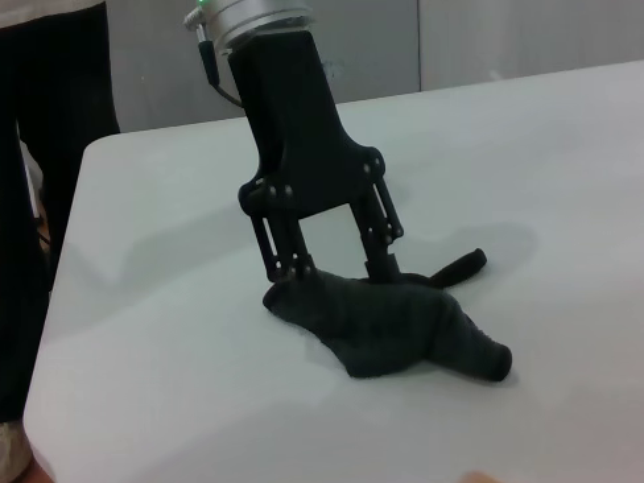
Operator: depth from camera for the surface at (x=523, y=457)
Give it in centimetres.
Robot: ~37.2 centimetres
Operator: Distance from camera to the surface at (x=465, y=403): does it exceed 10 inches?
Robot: yes
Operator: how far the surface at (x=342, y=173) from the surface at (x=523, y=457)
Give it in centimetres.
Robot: ~16.3 centimetres
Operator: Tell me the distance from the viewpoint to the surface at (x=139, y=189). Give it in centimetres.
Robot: ~63.3 centimetres
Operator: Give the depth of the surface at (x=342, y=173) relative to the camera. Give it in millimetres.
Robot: ~411 millimetres
